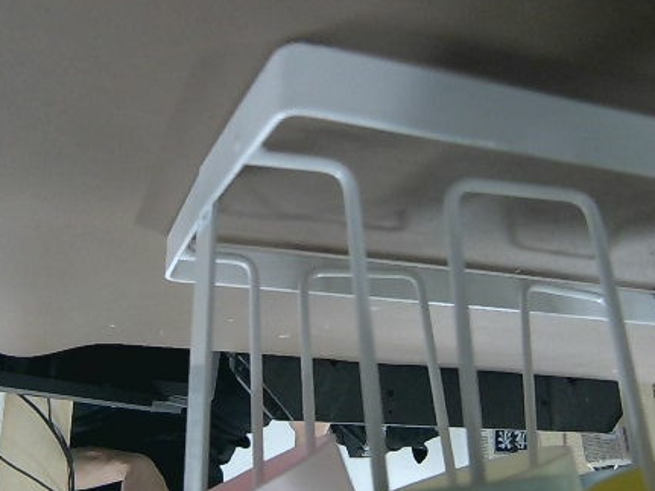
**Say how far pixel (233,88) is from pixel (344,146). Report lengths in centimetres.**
Looks like 3.3 cm.

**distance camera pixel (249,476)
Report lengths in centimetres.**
The camera is 23.3 cm from pixel (249,476).

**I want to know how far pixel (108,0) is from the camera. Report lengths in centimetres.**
Looks like 11.8 cm.

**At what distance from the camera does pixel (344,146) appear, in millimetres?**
About 168 mm from the camera.

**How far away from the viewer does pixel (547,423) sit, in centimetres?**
62.3 cm, roughly.

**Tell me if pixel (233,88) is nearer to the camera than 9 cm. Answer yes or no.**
no

